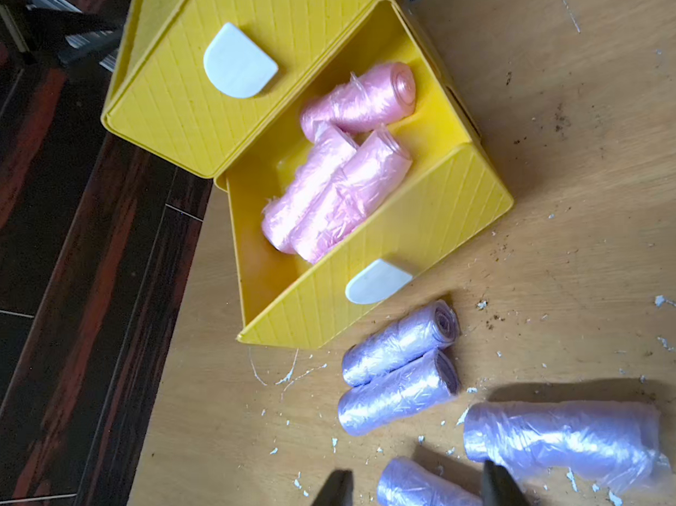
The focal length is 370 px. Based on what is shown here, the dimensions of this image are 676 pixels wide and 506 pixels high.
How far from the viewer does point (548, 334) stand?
9.03 inches

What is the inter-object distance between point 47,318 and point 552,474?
0.689m

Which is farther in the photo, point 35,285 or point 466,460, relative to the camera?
point 35,285

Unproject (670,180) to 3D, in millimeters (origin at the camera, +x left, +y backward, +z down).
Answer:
(-216, -205, -45)

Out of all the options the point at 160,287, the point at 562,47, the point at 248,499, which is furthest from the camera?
the point at 160,287

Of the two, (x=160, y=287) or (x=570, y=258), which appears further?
(x=160, y=287)

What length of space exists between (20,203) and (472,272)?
2.102 feet

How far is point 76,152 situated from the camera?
2.179 ft

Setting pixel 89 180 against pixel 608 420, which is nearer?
pixel 608 420

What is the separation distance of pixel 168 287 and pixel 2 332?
209 millimetres

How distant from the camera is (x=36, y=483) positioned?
591 mm

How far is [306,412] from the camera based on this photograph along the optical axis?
37.5cm

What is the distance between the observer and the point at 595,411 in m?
0.173

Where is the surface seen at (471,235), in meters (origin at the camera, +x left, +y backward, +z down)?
(-0.084, -0.218, -0.010)

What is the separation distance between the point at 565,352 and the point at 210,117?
0.937ft

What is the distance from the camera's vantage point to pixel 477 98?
34.8 centimetres

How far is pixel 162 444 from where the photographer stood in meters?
0.561

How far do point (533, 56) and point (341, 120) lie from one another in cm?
18.8

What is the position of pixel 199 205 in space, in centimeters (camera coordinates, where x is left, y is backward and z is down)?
(25.4, -78.1, -8.3)

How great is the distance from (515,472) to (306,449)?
221 millimetres

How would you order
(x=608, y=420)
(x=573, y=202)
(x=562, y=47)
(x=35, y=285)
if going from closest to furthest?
1. (x=608, y=420)
2. (x=573, y=202)
3. (x=562, y=47)
4. (x=35, y=285)

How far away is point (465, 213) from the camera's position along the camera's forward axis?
0.659ft

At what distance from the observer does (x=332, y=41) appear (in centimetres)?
24.9
